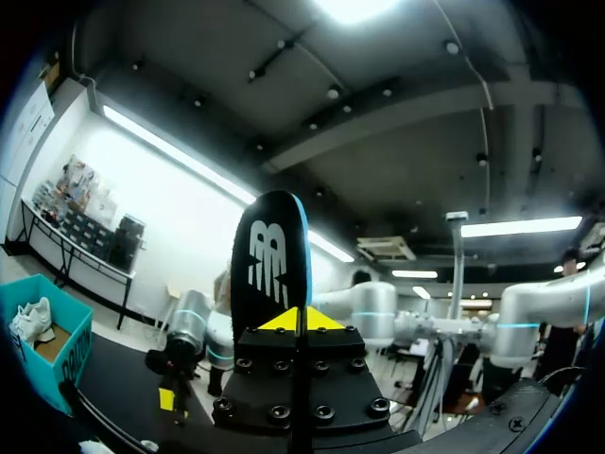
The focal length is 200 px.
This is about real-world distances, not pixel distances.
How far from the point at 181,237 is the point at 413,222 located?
4.229m

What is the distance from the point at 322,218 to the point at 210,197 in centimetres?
228.2

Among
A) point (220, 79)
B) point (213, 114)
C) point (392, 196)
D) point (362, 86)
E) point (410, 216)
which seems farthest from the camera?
point (410, 216)

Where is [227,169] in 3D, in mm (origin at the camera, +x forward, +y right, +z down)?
(2918, -1210, -989)

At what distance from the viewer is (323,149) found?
2385 mm

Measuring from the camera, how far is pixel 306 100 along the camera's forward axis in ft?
6.695

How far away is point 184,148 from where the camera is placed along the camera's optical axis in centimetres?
240.5

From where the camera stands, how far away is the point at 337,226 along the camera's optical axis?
447.2 centimetres

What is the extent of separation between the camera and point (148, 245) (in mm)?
2181

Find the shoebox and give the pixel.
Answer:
(59, 352)

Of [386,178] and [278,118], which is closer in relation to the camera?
[278,118]

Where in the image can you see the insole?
[272,254]

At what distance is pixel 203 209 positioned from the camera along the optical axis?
2879 millimetres

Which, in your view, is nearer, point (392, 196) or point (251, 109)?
point (251, 109)

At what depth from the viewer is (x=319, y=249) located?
4.558 meters

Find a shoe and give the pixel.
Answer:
(31, 317)

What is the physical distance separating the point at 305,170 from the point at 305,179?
0.273 metres

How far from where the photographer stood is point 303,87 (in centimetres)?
186.3

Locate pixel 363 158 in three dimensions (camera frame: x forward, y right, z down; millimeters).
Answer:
(2705, 883, -1078)

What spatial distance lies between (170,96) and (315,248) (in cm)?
421.2
